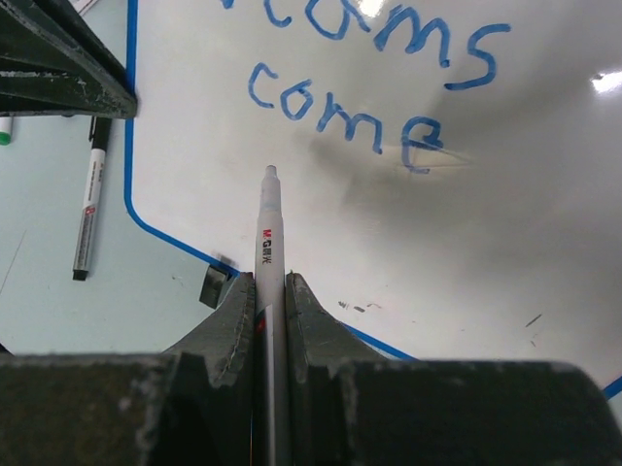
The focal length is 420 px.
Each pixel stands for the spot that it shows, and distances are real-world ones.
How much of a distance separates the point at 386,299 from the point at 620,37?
153 mm

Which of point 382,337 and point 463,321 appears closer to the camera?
point 463,321

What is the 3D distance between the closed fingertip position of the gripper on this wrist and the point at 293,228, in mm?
92

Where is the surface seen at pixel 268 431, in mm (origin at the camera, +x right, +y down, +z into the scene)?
(-10, 44, 92)

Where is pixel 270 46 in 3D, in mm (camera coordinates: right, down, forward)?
(-19, -85, 189)

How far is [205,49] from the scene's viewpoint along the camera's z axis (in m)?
0.199

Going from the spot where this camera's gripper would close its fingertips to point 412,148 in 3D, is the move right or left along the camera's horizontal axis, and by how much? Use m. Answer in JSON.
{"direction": "right", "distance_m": 0.059}

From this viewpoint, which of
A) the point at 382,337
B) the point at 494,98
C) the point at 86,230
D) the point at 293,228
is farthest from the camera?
the point at 86,230

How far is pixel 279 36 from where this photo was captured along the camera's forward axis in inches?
7.30

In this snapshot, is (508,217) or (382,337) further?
(382,337)

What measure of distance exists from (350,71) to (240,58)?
53 mm

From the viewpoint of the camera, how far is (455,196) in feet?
0.651

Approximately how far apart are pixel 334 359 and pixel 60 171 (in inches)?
12.41

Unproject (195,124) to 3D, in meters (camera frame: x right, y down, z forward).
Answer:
(-0.063, -0.059, 0.223)

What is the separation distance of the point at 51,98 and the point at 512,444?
0.818 ft

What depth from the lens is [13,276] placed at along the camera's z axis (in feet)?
0.952

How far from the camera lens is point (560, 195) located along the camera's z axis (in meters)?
0.184

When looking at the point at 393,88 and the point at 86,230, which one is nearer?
the point at 393,88

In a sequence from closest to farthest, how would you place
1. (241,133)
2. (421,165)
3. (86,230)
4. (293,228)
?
1. (421,165)
2. (241,133)
3. (293,228)
4. (86,230)

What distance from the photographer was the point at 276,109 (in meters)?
0.203

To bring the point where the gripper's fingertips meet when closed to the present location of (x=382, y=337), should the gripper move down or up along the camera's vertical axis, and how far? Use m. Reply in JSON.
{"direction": "down", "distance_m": 0.046}

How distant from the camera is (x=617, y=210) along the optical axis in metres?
0.180

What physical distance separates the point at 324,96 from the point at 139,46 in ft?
0.337

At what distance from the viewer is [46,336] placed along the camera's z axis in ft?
0.919

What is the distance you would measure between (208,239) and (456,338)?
159 millimetres

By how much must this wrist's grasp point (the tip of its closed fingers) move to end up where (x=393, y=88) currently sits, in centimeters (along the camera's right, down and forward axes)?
(4.8, -8.0, 3.3)

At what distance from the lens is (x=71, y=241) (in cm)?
29.6
